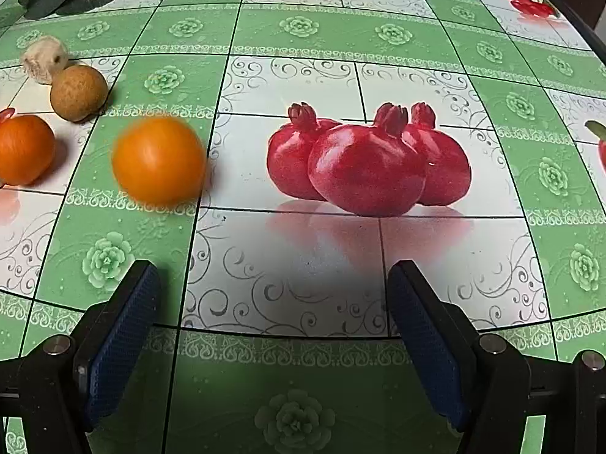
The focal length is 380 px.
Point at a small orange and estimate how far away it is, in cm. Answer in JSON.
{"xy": [158, 158], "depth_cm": 11.8}
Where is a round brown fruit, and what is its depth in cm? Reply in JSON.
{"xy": [79, 89], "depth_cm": 15.2}
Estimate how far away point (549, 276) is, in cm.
11.6
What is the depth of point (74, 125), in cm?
16.7
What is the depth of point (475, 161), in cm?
15.2
